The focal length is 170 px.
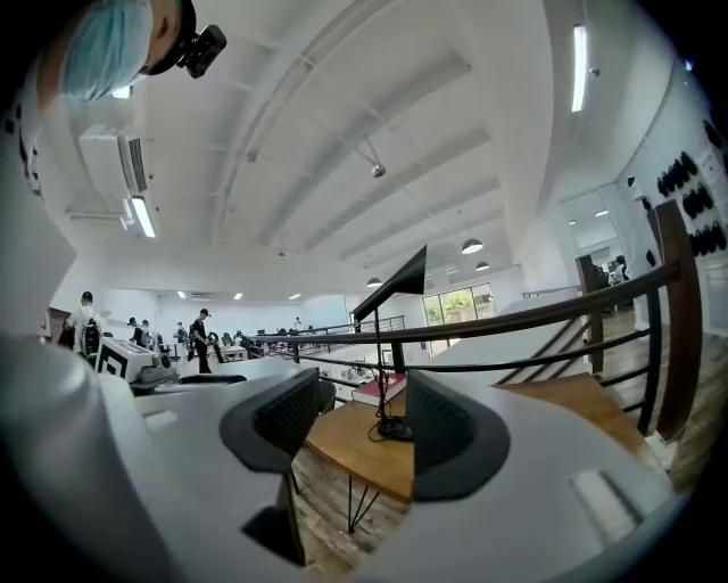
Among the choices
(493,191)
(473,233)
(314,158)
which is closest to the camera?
(314,158)

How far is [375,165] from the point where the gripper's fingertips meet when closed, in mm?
2576

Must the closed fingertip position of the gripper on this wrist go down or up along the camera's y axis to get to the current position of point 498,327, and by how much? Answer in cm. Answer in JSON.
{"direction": "down", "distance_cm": 13.6}

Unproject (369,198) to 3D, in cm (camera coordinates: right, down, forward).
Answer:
(18.7, -205.8, 379.3)

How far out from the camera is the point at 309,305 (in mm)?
6365

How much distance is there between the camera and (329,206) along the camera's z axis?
12.461ft

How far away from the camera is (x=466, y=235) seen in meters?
5.14

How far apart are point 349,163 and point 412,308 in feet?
18.78

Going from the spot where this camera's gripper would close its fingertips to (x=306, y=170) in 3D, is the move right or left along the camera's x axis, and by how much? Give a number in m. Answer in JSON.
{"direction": "left", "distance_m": 0.967}

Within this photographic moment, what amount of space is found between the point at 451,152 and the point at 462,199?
1555 mm

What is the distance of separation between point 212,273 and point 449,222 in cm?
682.1

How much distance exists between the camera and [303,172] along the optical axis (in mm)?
2664

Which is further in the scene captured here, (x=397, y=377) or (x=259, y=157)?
(x=259, y=157)

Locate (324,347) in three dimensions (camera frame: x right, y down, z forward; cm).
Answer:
(-133.9, 227.1, 605.2)

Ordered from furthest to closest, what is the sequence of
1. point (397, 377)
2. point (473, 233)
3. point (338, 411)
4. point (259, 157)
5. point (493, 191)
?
point (473, 233) > point (493, 191) > point (259, 157) > point (397, 377) > point (338, 411)

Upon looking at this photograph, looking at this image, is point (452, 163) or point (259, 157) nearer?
point (259, 157)

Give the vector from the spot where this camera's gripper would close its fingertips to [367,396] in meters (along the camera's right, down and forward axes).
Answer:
(0.039, 0.470, 0.624)

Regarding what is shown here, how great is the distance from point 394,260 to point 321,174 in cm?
479.7

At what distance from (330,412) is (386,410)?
10.03 inches

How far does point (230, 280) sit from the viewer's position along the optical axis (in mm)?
3949

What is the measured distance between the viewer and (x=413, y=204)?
4.11m

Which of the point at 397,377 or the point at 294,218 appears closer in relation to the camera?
the point at 397,377

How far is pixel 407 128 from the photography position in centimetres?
210.0

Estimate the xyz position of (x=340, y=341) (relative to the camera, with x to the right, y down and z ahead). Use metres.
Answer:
(-0.170, 0.456, 1.385)

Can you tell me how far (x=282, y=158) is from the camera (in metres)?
2.28

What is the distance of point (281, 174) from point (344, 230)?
2408mm

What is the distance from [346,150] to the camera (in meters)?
2.33
